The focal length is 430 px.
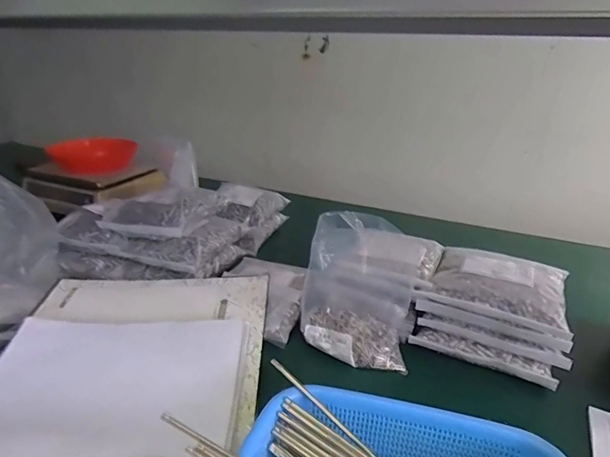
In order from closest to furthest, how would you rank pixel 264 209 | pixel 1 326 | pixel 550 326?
1. pixel 550 326
2. pixel 1 326
3. pixel 264 209

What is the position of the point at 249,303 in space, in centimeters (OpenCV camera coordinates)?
(-8.5, 11.5, 65.0)

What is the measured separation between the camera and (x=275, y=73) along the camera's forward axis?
5.485 ft

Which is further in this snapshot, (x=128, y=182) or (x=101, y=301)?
(x=128, y=182)

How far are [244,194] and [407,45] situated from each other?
168.1 centimetres

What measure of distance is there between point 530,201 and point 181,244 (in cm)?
176.0

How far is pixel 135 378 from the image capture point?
1.723ft

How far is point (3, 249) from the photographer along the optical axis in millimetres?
642

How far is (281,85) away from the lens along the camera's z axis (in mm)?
1768

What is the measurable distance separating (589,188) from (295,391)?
70.81 inches

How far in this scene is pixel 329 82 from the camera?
206.4cm

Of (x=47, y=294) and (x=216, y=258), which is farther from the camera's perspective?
(x=216, y=258)

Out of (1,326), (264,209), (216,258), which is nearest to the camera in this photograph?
(1,326)

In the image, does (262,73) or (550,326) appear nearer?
(550,326)

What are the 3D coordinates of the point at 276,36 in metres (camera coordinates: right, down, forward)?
(-0.101, -0.686, 1.530)

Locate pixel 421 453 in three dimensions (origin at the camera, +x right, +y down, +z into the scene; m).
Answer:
(0.123, 0.238, 0.445)

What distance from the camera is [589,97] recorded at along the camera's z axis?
1681 mm

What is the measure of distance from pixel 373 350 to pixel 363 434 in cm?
14.8

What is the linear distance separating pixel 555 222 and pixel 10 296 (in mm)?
2079

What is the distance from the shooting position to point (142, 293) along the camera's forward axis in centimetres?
66.9

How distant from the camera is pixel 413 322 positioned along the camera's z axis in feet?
2.10

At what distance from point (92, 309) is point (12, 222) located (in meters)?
0.18

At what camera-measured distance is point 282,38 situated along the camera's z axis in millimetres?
1559
